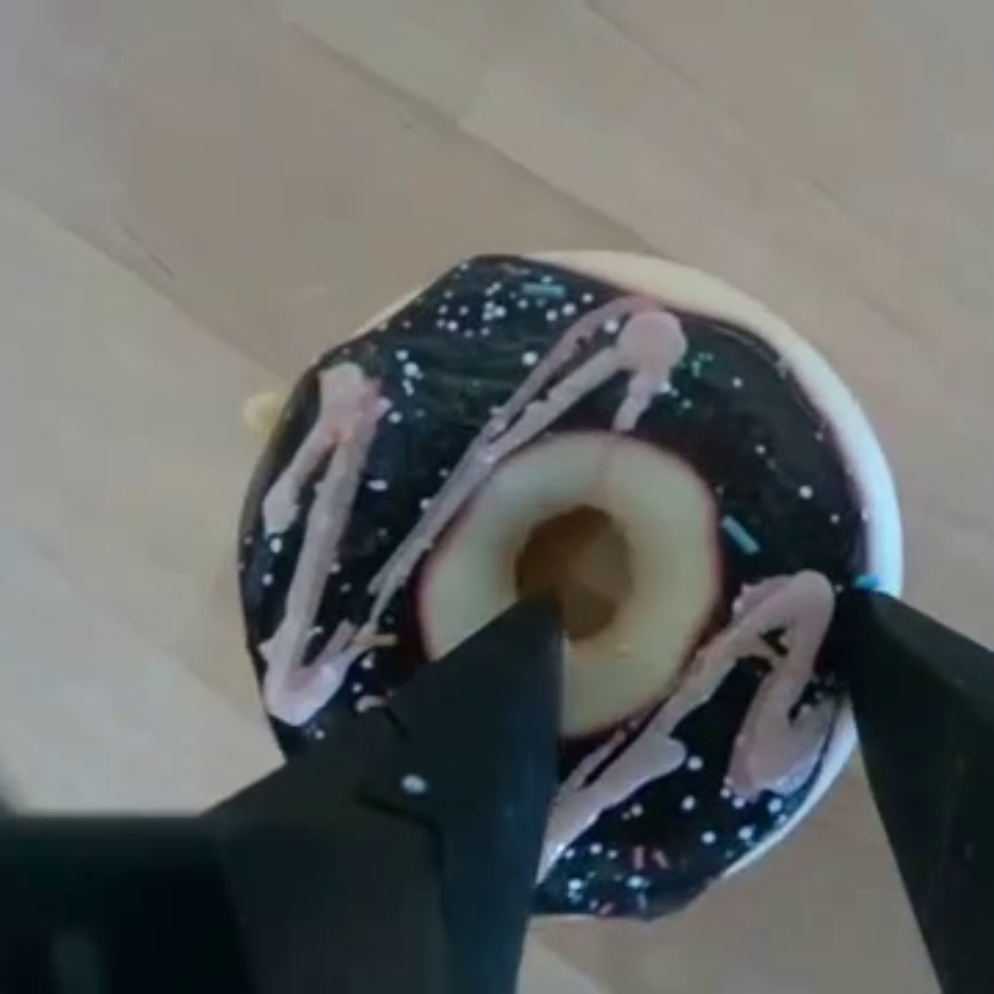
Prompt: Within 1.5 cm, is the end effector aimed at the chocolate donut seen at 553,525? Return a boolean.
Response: False

